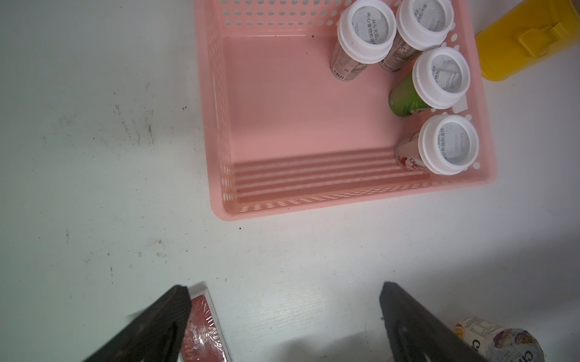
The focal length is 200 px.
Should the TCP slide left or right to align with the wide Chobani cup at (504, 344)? Right
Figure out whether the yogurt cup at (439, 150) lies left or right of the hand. Right
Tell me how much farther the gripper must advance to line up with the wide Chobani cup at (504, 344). 3.1 inches
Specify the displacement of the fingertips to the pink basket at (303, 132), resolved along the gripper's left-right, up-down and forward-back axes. Right 1.0 inches, up 0.3 inches, forward 9.3 inches
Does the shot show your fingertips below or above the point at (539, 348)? Above
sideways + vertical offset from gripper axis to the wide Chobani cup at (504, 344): Right 11.0 inches, down 8.2 inches
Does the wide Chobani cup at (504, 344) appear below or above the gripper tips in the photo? Below
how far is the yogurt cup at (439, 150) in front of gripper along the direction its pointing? 6.8 inches
